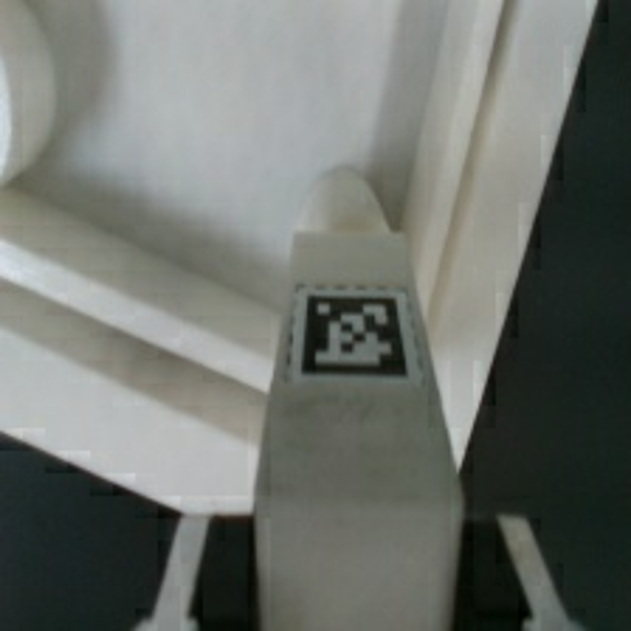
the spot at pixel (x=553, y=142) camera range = 0.130 meters
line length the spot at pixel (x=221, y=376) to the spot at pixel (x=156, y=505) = 0.057 meters
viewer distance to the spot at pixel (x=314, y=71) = 0.146 meters
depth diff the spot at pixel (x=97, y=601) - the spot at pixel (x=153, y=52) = 0.044 meters
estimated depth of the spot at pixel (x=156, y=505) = 0.178 meters
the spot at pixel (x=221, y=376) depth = 0.144 meters
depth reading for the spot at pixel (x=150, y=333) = 0.137 meters
